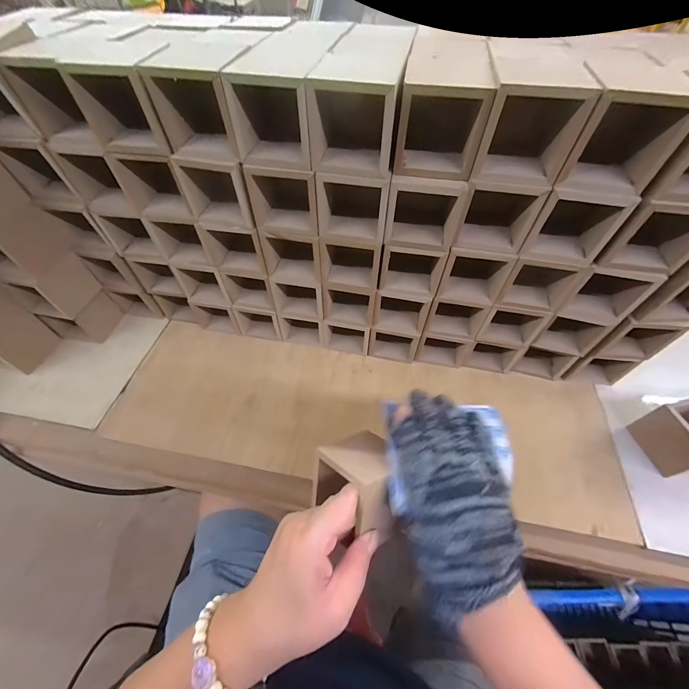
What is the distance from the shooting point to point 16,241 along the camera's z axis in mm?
332

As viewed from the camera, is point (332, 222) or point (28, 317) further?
point (28, 317)

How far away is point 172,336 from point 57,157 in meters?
0.233

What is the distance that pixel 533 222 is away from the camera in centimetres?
26.8

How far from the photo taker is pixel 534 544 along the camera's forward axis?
33.2 cm

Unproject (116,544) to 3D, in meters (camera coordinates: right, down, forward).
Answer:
(-0.382, 0.337, 0.539)

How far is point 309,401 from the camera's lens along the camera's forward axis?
40.1cm

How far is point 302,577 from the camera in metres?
0.190

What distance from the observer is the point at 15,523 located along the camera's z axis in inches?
22.06

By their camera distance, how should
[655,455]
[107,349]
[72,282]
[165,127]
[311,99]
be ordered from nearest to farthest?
1. [311,99]
2. [165,127]
3. [655,455]
4. [72,282]
5. [107,349]

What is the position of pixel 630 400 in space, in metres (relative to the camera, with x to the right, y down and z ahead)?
(0.358, 0.070, 0.402)

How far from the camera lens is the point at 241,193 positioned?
0.287 m

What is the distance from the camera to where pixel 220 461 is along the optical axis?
35.6 cm

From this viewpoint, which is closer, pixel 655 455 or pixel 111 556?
pixel 655 455

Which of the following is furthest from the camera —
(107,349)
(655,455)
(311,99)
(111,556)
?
(111,556)

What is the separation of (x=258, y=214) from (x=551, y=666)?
15.81 inches

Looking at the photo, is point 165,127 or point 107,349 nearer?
point 165,127

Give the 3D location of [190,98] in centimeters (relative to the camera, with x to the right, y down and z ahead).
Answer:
(-12.5, -20.0, 26.2)

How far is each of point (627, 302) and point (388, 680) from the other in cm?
47.1

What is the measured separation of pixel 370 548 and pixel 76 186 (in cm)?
42.8

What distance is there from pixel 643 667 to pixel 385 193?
0.990 meters

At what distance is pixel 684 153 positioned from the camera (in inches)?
8.40

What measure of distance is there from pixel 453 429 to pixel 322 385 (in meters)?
0.200
